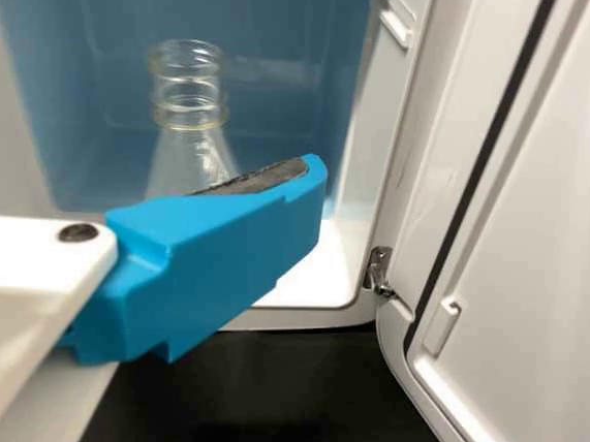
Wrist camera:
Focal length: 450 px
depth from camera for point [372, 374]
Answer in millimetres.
About 276 millimetres.
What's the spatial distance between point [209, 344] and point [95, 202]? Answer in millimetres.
About 142 millimetres.
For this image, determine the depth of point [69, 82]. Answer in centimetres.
About 32.7 centimetres.
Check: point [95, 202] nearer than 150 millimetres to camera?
Nope.
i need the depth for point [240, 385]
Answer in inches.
About 10.4 inches.
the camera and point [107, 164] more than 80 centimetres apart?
Nope.
